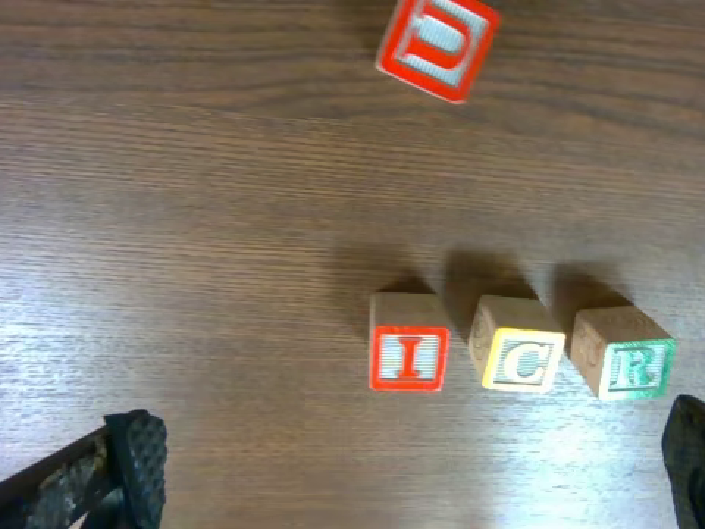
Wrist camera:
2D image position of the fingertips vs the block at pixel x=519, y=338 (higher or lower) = Lower.
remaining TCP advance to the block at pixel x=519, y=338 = 8.9 centimeters.
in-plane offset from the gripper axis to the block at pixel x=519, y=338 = Right 4.9 centimeters, down 3.9 centimeters.
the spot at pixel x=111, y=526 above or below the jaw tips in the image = Below.
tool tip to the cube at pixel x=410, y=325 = 9.4 centimeters.
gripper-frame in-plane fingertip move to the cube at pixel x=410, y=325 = Right 0.5 centimeters, down 3.2 centimeters.
